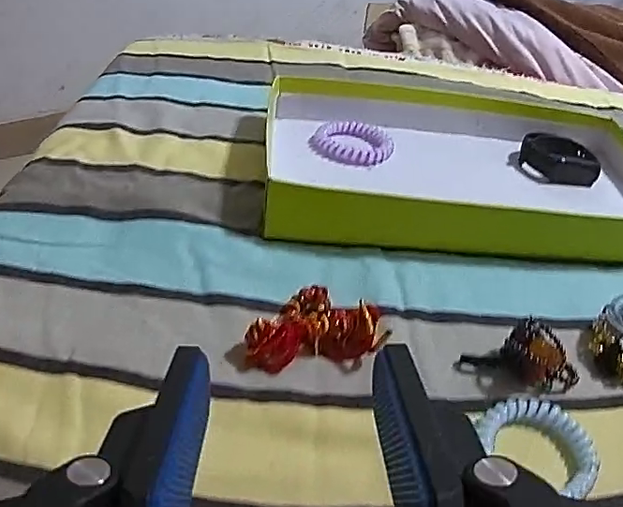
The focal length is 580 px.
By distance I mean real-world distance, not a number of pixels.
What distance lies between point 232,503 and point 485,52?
73.9 centimetres

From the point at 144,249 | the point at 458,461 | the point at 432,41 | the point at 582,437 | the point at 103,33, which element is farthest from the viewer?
the point at 103,33

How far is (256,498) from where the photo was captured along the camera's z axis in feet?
0.616

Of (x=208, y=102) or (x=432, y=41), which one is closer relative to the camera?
(x=208, y=102)

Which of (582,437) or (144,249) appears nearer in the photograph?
(582,437)

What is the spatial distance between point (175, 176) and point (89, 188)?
0.052 meters

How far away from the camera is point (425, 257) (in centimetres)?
30.7

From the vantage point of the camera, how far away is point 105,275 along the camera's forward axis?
26.5cm

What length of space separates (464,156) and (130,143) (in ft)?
0.761

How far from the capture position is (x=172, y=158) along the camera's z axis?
35.4cm

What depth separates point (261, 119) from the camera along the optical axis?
1.363 ft

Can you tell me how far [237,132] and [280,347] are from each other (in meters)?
0.203

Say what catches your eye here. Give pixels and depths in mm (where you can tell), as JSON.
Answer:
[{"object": "pale blue coil tie", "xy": [541, 445]}, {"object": "red-orange ornament", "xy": [312, 328], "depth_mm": 248}, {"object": "purple coil hair tie", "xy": [351, 143]}, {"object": "black band", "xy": [557, 157]}, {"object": "lime-green tray", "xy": [476, 223], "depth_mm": 297}]

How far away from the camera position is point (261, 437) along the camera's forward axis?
209 mm

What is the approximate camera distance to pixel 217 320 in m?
0.254

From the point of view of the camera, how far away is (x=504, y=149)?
420mm

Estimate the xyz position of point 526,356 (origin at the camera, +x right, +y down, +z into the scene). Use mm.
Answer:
(93, 45, 235)

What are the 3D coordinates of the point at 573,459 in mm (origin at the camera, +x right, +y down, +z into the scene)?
(107, 85, 207)
